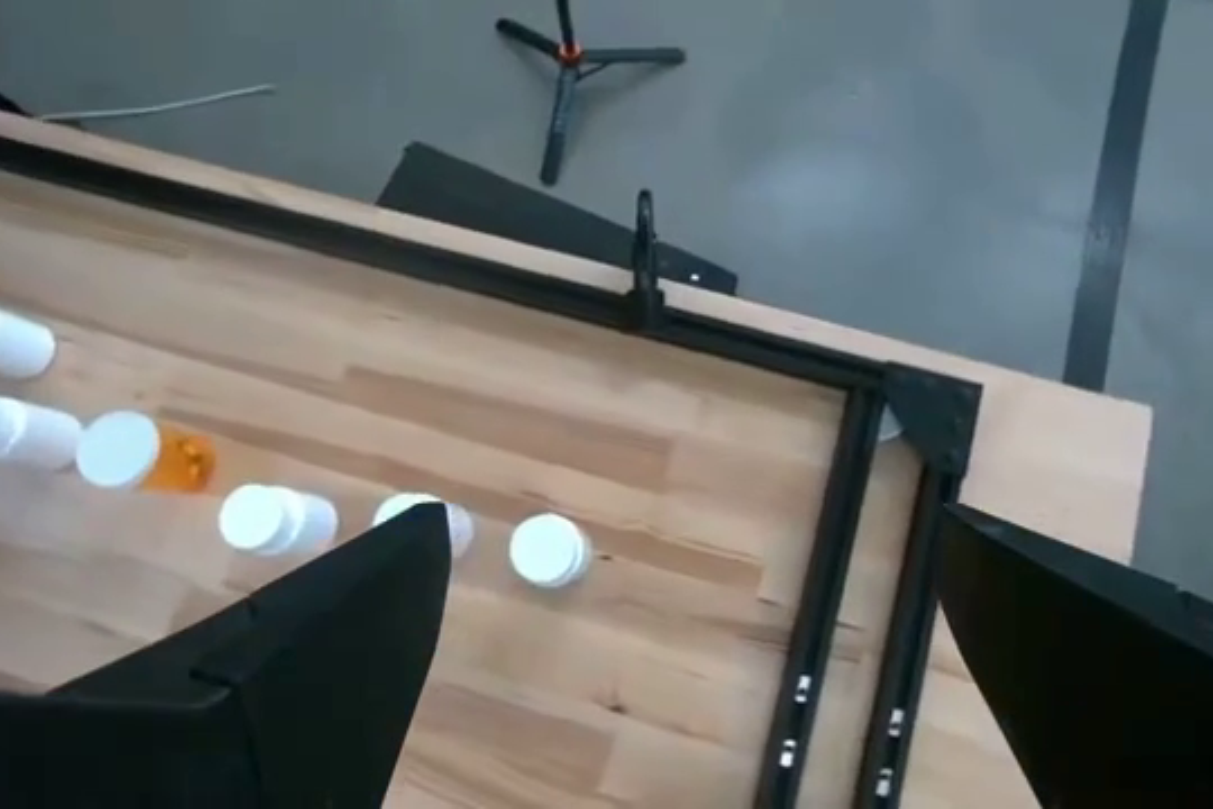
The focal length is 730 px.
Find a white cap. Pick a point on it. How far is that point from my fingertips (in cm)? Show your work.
Where the fingertips would meet: pixel (702, 529), depth ≈ 10.9 cm
White cap: pixel (117, 450), depth ≈ 41.7 cm
Ahead = object depth − fingertip depth = 41.7 − 10.9 = 30.8 cm
Right of the fingertips ≈ -30.8 cm
Down from the fingertips ≈ 0.8 cm
Distance = √(ahead² + right² + down²) = √(30.8² + (-30.8)² + 0.8²) = 43.6 cm
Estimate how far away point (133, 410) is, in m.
0.492
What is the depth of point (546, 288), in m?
0.483
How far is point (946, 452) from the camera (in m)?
0.434
